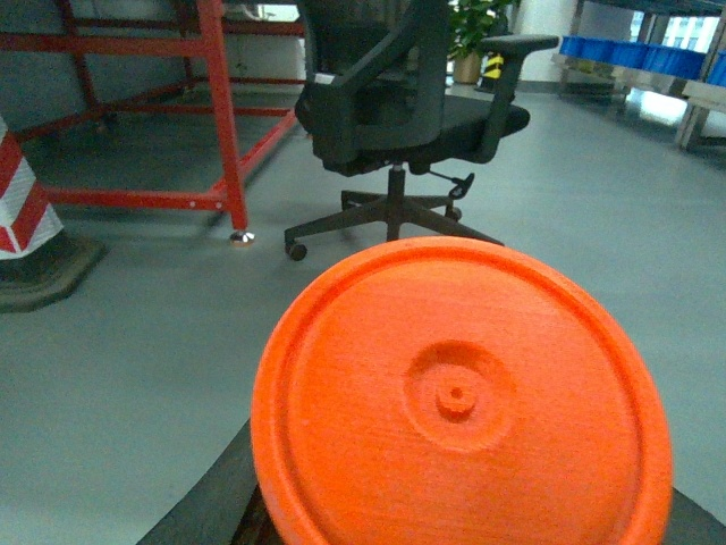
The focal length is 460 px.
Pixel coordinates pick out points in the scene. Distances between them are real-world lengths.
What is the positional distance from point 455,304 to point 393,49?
0.978 m

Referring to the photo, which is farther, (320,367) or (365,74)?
(365,74)

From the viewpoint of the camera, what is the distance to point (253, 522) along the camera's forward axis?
67 millimetres

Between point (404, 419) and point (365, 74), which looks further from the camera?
point (365, 74)

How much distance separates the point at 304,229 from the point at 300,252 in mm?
72

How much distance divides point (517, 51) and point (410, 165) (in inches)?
17.57

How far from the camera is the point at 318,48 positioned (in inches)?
41.83

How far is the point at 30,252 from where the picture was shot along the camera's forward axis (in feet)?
3.711

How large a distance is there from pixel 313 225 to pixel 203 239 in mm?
400

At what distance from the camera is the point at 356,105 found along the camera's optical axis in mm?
1012

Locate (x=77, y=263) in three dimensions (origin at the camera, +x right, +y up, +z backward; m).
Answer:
(-0.794, 0.048, -1.231)

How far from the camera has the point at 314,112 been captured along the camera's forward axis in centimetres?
104.1

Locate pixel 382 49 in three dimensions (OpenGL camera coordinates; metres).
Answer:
(0.022, 0.469, -0.918)

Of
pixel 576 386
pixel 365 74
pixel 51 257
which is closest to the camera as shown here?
pixel 576 386

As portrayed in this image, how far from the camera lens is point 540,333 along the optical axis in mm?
64

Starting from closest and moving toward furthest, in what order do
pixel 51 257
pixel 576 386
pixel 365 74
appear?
pixel 576 386 < pixel 365 74 < pixel 51 257

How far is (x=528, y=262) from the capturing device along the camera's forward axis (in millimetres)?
68

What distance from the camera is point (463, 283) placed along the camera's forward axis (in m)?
0.065

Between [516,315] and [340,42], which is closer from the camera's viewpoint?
[516,315]

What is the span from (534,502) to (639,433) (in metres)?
0.017

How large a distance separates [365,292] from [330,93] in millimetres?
997

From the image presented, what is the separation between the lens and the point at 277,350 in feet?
0.212

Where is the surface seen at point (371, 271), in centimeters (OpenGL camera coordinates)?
(0.0, 0.1, -6.6)
